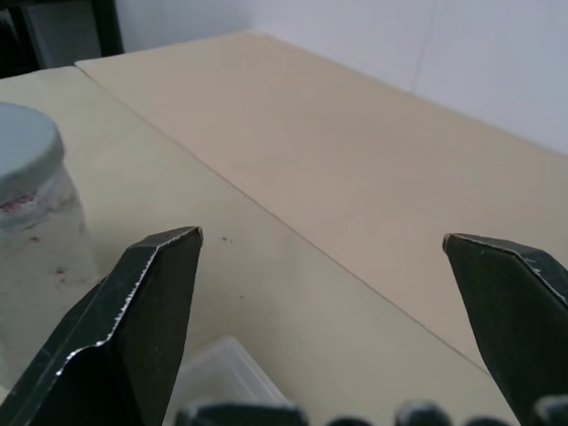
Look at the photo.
The point at (453, 113) closer than the point at (157, 158)? True or false?
False.

between the point at (516, 271) and the point at (414, 78) which is further from camera
The point at (414, 78).

Which is farther away in this picture, the point at (341, 274) or the point at (89, 303)?
The point at (341, 274).

How much is the distance from the point at (516, 271) to the point at (89, 303)? No need to be exact.
Approx. 3 inches.

The point at (509, 127) — depth? No need to be exact.
Approx. 23 inches.

